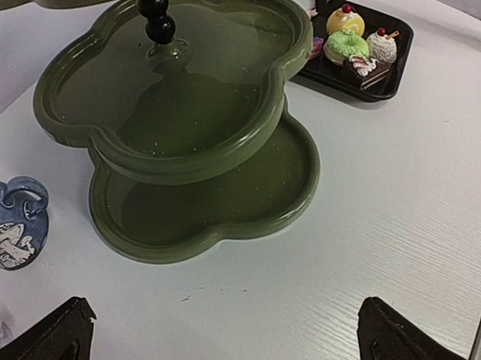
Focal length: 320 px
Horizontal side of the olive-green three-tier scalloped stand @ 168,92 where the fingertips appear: right
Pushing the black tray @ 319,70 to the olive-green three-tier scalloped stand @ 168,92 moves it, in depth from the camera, closer
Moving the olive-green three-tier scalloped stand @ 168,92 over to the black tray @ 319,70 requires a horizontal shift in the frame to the right.
